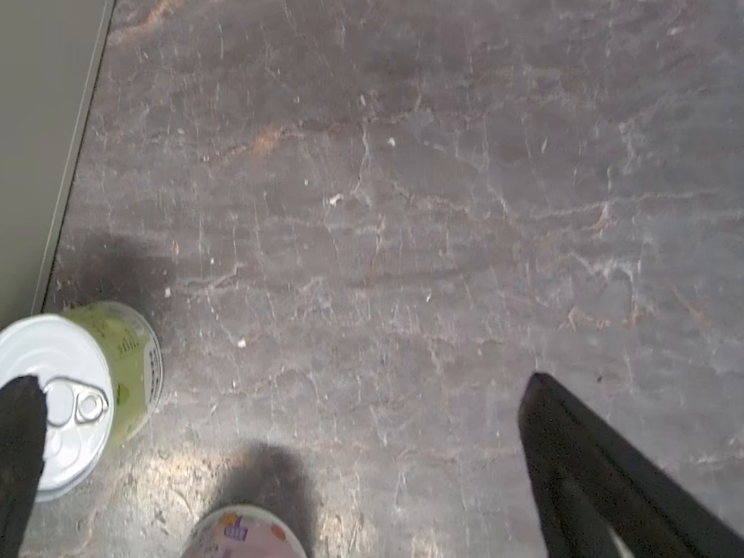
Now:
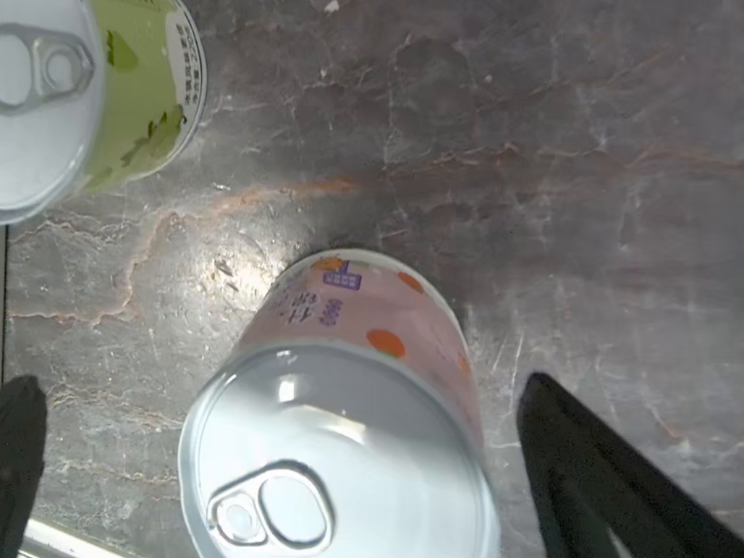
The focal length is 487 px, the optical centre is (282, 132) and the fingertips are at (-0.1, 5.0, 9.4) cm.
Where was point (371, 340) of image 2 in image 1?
out of view
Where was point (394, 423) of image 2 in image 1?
out of view
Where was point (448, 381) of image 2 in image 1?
out of view
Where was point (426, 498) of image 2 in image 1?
out of view
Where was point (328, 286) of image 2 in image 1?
[227, 538]
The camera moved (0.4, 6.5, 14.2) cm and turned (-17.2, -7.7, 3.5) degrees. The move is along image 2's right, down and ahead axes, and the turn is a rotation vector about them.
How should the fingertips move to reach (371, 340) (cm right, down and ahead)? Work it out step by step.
Same point in image 1: out of view, so can't triangulate
Depth by eye ~ 11.2 cm
Right of the camera ~ 2.1 cm
Down from the camera ~ 4.5 cm
From the fingertips = (right, down, depth) - fingertips = (2.1, 4.5, 11.2) - (-0.1, 5.0, 9.4) = (2.2, -0.5, 1.8) cm
If I closed now, would that point be between the fingertips? no
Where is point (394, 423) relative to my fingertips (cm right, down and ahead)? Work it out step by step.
Same point in image 1: out of view, so can't triangulate
Depth by eye ~ 10.6 cm
Right of the camera ~ 2.4 cm
Down from the camera ~ 5.9 cm
From the fingertips = (right, down, depth) - fingertips = (2.4, 5.9, 10.6) - (-0.1, 5.0, 9.4) = (2.5, 0.9, 1.2) cm
If I closed now, would that point be between the fingertips? maybe
